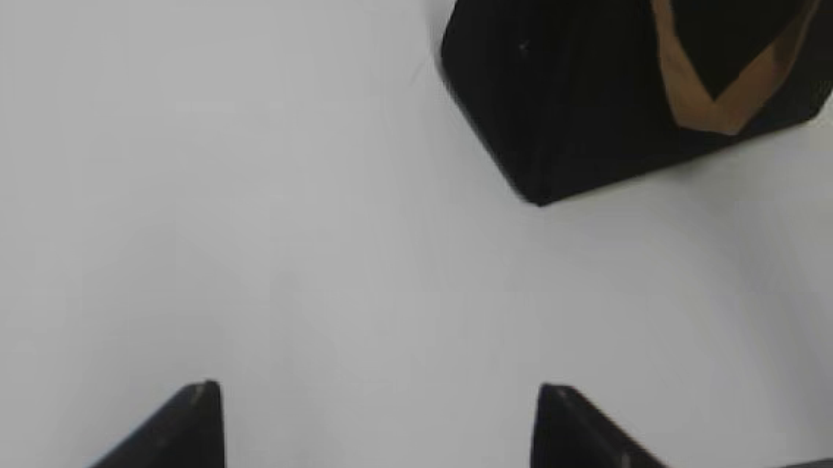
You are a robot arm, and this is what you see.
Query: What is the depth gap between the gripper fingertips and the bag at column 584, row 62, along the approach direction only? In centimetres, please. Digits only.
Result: 31.9
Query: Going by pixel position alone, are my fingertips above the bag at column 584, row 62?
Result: no
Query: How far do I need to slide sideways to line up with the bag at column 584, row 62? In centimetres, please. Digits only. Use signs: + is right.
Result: 12.0
